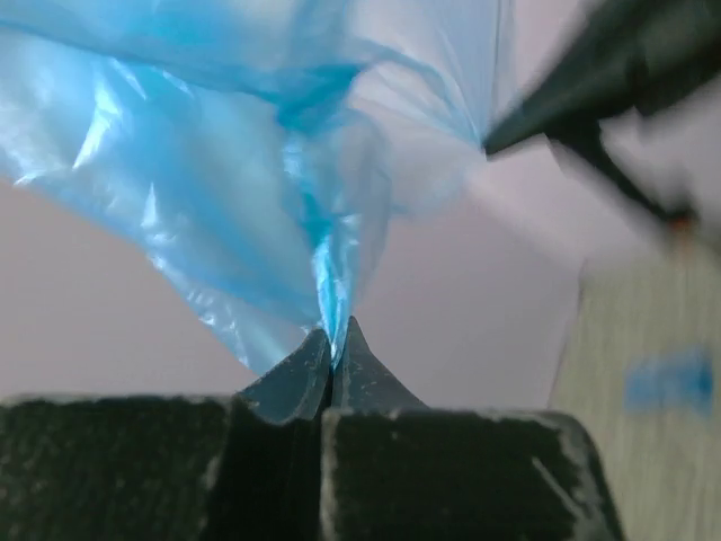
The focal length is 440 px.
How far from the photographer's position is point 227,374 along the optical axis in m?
0.643

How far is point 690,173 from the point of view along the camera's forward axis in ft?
2.373

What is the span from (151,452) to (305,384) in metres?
0.057

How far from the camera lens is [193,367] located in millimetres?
632

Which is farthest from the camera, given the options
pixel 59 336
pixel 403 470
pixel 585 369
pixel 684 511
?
pixel 585 369

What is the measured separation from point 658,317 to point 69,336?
2.764 feet

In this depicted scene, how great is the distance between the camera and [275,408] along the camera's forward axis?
0.245 ft

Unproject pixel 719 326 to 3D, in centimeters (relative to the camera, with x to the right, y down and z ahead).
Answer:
(45.9, 6.7, 55.5)

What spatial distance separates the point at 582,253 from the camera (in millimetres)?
931

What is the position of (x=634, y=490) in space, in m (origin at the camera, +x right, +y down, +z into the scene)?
(0.346, 0.273, 0.546)

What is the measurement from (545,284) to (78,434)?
0.962 meters

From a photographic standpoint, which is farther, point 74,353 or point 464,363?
point 464,363

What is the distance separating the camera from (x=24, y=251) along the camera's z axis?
595 millimetres

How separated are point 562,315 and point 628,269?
16.0 cm

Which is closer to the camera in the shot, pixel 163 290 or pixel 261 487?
pixel 261 487

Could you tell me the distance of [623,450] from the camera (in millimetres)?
592

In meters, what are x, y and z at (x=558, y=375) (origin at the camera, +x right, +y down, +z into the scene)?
(0.363, 0.187, 0.800)

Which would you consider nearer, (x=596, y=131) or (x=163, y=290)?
(x=596, y=131)

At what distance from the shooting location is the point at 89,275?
62.0cm

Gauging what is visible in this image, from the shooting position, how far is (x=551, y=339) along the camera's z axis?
0.871 metres

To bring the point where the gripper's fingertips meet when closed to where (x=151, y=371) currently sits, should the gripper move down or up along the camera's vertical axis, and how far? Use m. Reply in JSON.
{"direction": "down", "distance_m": 0.119}

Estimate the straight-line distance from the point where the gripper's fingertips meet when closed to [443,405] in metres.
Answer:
0.661

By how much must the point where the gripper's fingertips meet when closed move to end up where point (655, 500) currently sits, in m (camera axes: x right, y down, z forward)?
(0.356, 0.252, 0.367)

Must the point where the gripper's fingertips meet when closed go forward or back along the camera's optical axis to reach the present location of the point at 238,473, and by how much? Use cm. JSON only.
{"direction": "back", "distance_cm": 11.0}

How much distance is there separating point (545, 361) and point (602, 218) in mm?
311

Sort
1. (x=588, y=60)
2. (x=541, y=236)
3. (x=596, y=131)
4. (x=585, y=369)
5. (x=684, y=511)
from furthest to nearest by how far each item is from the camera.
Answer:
(x=541, y=236)
(x=585, y=369)
(x=684, y=511)
(x=596, y=131)
(x=588, y=60)

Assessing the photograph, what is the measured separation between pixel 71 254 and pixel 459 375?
64.3 centimetres
